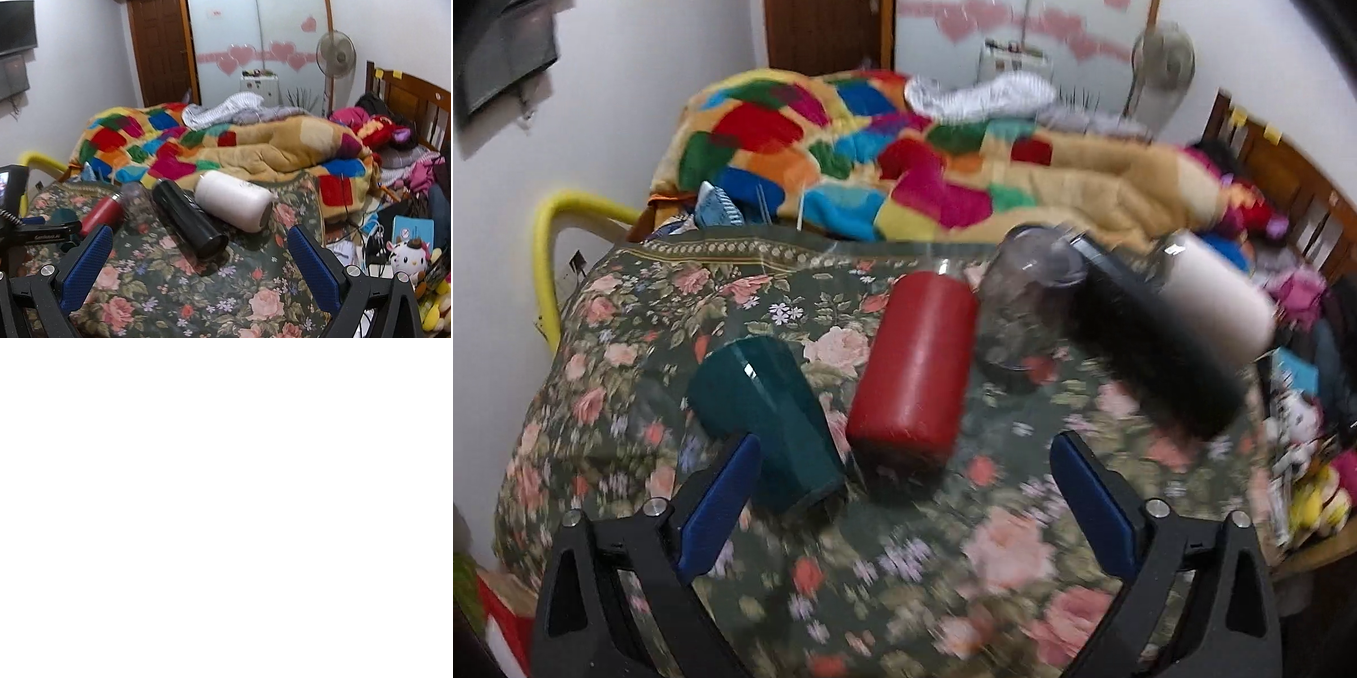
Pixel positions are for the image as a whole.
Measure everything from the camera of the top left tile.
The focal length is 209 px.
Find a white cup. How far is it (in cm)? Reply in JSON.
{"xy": [235, 201], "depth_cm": 34.5}
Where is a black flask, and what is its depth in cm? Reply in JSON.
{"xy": [191, 215], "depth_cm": 35.0}
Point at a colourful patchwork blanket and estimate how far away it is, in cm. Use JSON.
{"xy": [205, 145], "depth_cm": 87.3}
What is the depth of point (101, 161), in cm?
78.7
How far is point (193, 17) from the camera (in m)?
1.755
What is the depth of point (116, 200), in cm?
43.3
